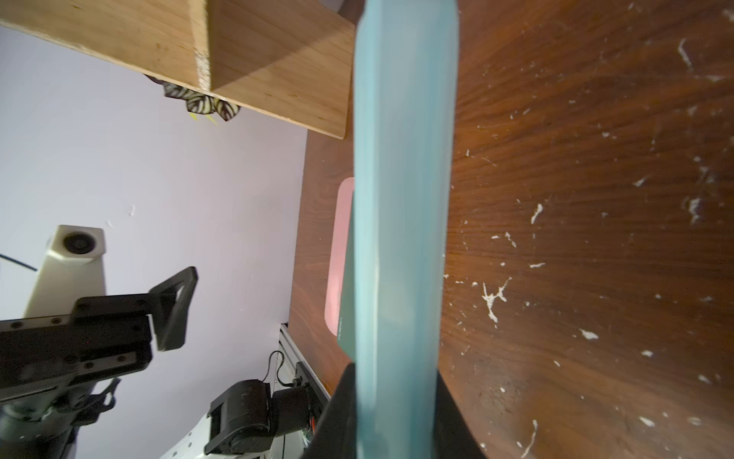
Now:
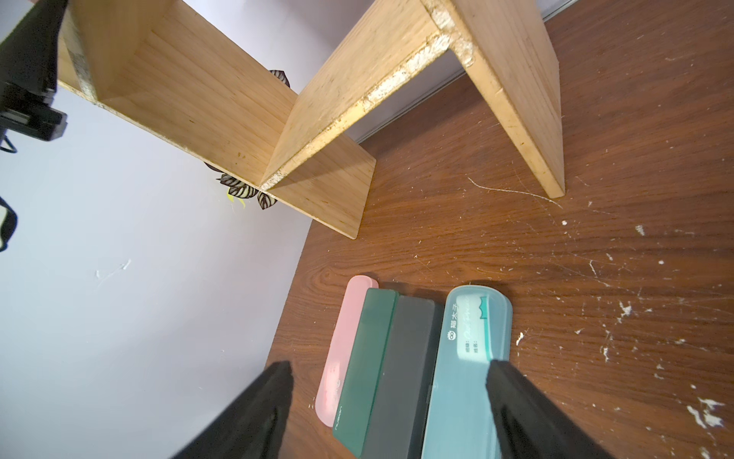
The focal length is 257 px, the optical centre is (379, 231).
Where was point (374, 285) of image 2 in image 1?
hidden
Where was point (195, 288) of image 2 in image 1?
[205, 224]
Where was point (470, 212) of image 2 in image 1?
[467, 40]
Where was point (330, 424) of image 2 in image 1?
[336, 333]
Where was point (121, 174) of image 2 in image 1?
[84, 117]
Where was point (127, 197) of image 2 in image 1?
[101, 142]
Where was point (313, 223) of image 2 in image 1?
[309, 135]
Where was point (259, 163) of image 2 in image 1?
[188, 55]
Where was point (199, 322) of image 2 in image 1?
[219, 255]
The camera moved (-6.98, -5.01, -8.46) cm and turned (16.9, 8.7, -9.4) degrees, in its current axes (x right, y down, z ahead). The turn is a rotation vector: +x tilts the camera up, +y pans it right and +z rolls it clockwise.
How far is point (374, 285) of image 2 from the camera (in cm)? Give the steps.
In image 1: hidden, so can't triangulate
Depth ≈ 44.8 cm
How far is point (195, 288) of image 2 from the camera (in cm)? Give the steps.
In image 1: (205, 224)
Lens distortion: small
With the camera's turn undone = (205, 224) rotated by (-16.9, -8.7, 9.4) degrees = (134, 268)
Shift in x = 134 − 195 = -61 px
Pixels from centre = 134 − 379 = -245 px
Depth = (focal length × move right − pixels from centre × move ahead) ÷ shift = (257 × (-6.98) − (-245) × (-8.46)) ÷ (-61) = (-1793.86 − 2072.7) ÷ (-61) = -3866.56 ÷ (-61) = 63.4 cm
